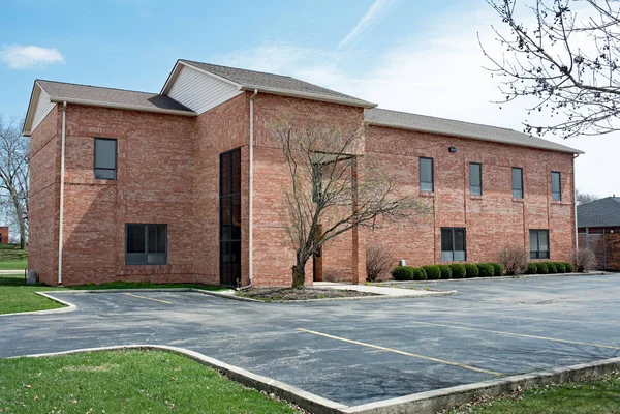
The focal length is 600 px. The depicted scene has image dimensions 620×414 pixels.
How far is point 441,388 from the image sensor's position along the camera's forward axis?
698 cm

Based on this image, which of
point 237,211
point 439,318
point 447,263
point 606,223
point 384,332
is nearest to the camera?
point 384,332

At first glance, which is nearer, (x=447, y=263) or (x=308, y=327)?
(x=308, y=327)

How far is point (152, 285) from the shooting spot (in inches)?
933

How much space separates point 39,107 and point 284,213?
13.6 m

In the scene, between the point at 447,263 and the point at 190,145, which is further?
the point at 447,263

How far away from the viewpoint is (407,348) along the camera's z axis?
32.4 feet

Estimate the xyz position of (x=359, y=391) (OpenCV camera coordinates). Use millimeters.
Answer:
(567, 2131, 6902)

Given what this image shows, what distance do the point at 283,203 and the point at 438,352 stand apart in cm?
1340

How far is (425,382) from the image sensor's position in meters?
7.37

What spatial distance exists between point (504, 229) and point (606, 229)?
54.2 feet

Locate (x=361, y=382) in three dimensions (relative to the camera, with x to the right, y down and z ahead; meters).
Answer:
(0.63, 2.16, 7.36)

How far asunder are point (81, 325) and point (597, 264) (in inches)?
1385

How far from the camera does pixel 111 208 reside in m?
24.3

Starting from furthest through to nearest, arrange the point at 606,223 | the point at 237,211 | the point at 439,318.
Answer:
the point at 606,223 > the point at 237,211 > the point at 439,318

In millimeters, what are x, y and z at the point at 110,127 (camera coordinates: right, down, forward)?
(-8158, -3225, 24375)

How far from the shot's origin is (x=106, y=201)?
24.2 meters

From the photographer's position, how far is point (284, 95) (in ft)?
74.6

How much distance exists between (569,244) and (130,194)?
2663 centimetres

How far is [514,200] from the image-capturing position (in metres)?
34.1

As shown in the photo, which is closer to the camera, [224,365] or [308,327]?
[224,365]

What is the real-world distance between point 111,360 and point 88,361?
30 centimetres

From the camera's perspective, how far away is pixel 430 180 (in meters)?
30.8
